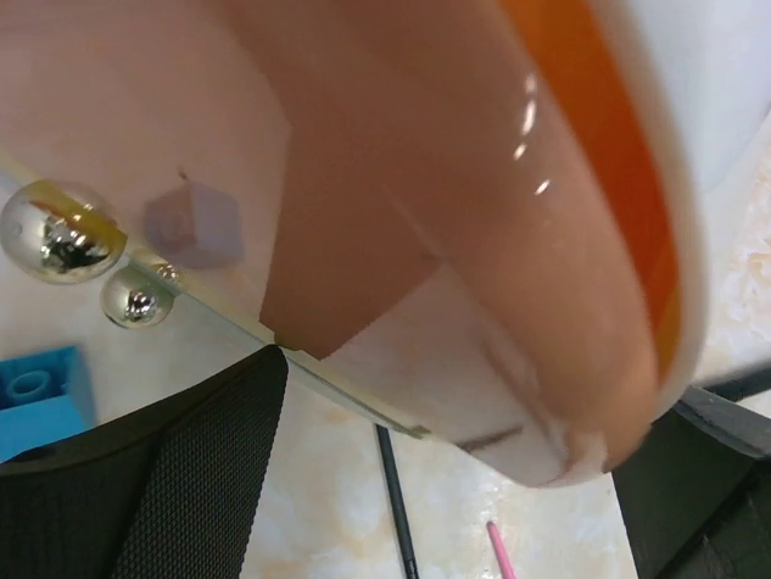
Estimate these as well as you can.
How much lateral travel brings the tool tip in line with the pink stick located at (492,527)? 2.7 centimetres right
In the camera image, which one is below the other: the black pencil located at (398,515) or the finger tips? The black pencil located at (398,515)
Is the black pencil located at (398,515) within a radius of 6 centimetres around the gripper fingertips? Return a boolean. False
